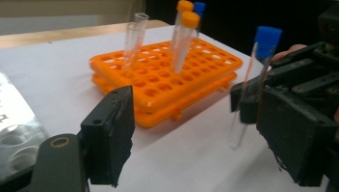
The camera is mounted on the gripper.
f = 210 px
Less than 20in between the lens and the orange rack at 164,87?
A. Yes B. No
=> A.
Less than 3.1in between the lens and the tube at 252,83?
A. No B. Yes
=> A.
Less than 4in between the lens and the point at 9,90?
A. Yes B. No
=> B.
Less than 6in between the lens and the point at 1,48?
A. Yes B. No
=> B.
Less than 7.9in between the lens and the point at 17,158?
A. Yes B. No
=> A.
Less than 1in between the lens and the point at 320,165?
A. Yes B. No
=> B.
